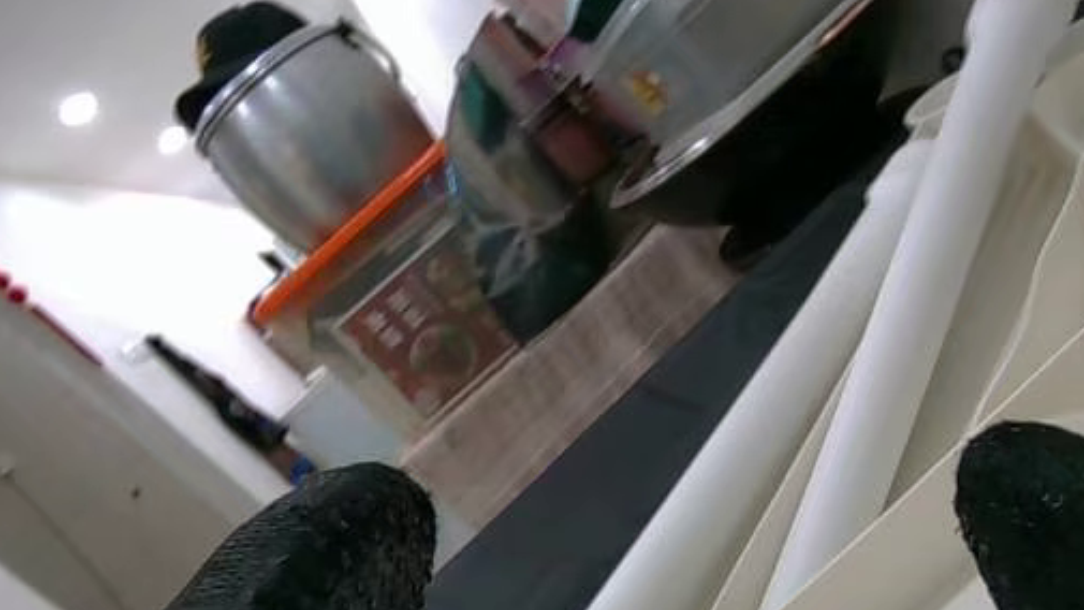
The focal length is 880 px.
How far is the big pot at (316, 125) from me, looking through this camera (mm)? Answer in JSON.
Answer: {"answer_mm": 1060}
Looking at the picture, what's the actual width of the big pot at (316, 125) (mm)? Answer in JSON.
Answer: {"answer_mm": 265}
